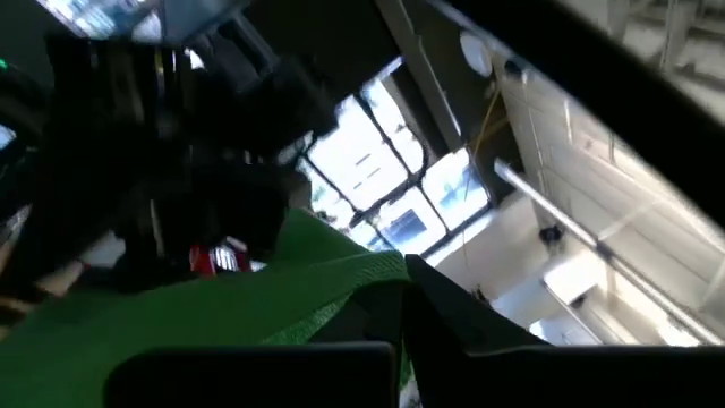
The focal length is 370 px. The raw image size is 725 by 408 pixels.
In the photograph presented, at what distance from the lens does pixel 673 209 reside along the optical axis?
266.2 centimetres

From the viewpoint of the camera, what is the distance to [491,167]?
4.334 m

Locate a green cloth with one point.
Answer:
(262, 299)

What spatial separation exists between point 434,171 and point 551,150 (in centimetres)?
124.3

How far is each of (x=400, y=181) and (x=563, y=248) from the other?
2007mm

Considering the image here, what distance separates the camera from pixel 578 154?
3.318 meters

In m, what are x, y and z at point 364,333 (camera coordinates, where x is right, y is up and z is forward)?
(-0.001, -0.022, 0.062)

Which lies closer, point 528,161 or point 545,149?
point 545,149

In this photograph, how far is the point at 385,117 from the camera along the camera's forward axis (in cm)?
386.9

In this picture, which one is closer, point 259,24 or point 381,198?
point 259,24

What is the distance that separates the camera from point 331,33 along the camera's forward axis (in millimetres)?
3215

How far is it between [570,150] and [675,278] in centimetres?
133.2

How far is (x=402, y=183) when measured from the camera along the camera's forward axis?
425.8 cm

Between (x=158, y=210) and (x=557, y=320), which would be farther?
(x=557, y=320)

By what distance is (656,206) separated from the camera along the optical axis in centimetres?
277.2

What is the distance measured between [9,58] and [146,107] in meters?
1.029

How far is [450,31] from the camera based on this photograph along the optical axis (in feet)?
11.525

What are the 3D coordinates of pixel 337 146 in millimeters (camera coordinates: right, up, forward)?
(-339, 619, 3882)
